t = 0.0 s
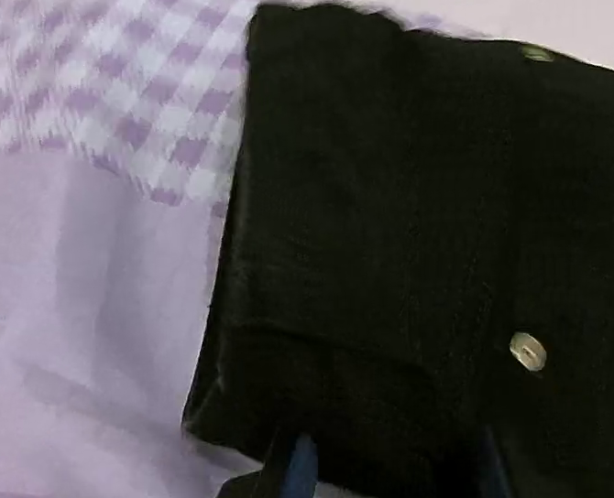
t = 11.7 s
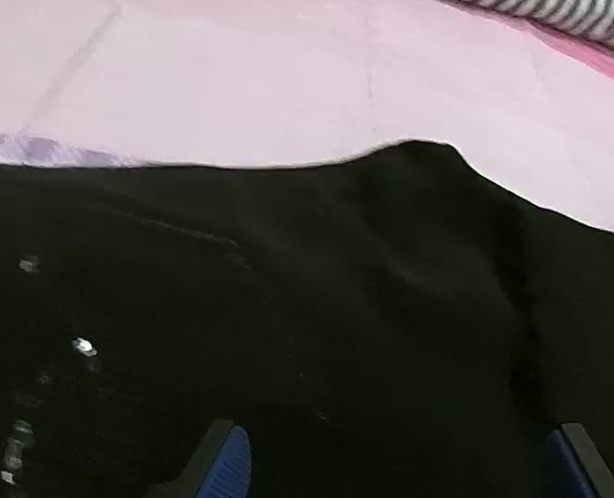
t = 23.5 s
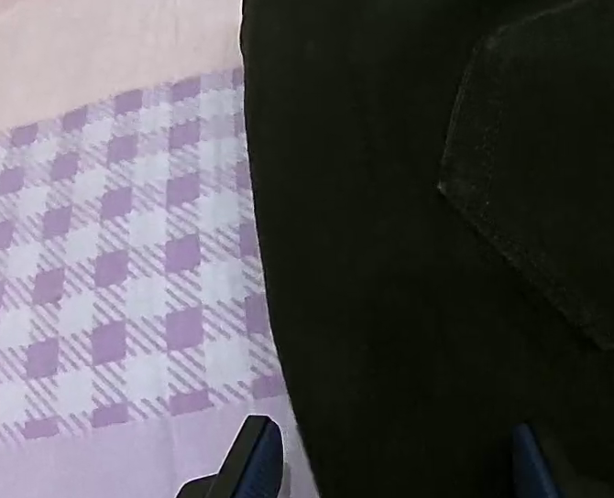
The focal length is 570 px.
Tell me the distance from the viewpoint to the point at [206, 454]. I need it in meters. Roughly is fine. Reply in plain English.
From the lens, the point at [206, 454] is about 0.15 m away.
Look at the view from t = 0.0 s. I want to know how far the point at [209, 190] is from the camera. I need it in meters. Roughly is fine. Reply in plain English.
From the look of it, the point at [209, 190] is 0.21 m from the camera.
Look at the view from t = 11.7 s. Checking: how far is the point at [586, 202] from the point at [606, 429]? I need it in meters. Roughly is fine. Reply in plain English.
Measured point to point, the point at [586, 202] and the point at [606, 429] are 0.15 m apart.
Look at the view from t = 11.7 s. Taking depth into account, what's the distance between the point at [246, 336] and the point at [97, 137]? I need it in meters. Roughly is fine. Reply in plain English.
The distance of the point at [246, 336] from the point at [97, 137] is about 0.12 m.
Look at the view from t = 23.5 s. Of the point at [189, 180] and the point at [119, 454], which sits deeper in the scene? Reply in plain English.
For the point at [189, 180] versus the point at [119, 454], the deeper object is the point at [189, 180].
